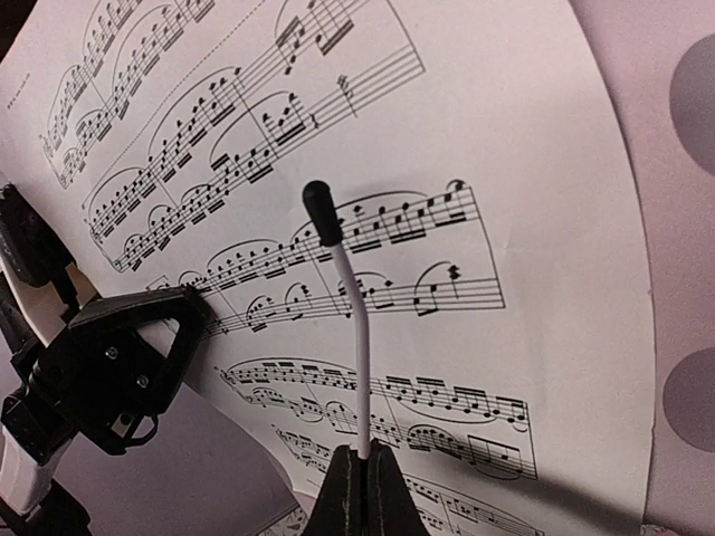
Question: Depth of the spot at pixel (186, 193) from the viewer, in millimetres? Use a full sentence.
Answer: Along the camera's viewing axis, the spot at pixel (186, 193) is 112 millimetres out.

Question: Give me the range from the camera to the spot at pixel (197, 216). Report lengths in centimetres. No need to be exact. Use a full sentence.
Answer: From where the picture was taken, the spot at pixel (197, 216) is about 12 centimetres away.

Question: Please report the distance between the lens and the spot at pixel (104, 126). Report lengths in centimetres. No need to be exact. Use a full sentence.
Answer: The spot at pixel (104, 126) is at a depth of 11 centimetres.

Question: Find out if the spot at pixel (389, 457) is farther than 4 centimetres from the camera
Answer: yes

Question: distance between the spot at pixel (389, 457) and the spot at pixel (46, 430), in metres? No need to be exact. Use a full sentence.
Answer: The segment joining the spot at pixel (389, 457) and the spot at pixel (46, 430) has a length of 0.28 metres.

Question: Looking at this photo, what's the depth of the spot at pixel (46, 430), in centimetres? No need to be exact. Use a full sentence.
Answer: Looking through the camera, the spot at pixel (46, 430) is about 20 centimetres away.

